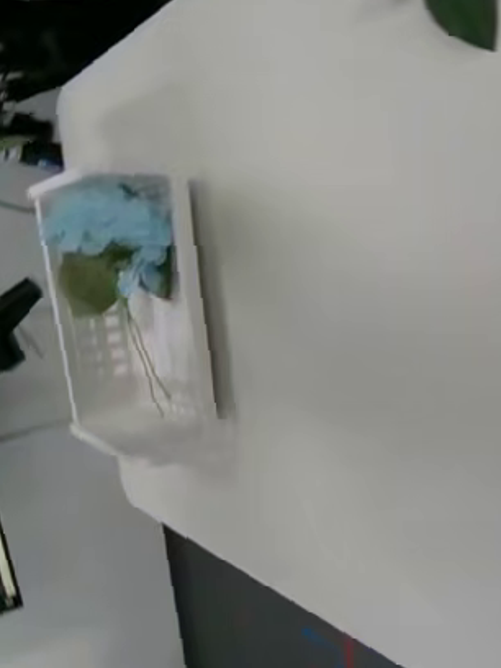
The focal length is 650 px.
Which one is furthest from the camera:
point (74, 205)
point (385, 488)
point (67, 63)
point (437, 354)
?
point (67, 63)

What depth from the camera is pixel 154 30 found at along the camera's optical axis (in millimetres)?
789

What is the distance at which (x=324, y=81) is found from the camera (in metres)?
0.574

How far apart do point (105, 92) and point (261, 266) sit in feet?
1.372

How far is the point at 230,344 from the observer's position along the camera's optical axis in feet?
2.574

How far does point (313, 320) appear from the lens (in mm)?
647

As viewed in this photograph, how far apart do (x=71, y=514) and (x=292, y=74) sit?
2310mm

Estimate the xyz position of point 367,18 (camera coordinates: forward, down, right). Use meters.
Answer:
(0.522, -0.254, 0.094)

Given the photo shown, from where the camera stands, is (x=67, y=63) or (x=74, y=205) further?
(x=67, y=63)

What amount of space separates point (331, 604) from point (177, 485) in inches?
13.50

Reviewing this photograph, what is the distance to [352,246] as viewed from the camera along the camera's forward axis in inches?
22.96

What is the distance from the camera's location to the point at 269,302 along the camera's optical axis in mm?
702

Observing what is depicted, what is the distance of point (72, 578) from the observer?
259.7 cm

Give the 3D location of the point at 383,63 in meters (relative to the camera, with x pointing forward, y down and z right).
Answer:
(0.517, -0.216, 0.107)

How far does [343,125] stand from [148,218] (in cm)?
28.4

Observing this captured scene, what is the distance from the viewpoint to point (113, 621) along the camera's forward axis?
273.6 cm

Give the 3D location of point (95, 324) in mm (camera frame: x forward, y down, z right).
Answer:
(973, -13, -232)

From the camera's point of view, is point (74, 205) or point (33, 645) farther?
point (33, 645)

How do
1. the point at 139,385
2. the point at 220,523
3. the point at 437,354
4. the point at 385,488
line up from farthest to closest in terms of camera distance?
the point at 139,385 → the point at 220,523 → the point at 385,488 → the point at 437,354

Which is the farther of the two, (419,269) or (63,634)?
(63,634)

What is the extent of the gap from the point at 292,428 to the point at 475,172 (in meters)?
0.349

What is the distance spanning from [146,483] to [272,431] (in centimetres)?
42.0

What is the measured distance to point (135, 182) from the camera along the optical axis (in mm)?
784
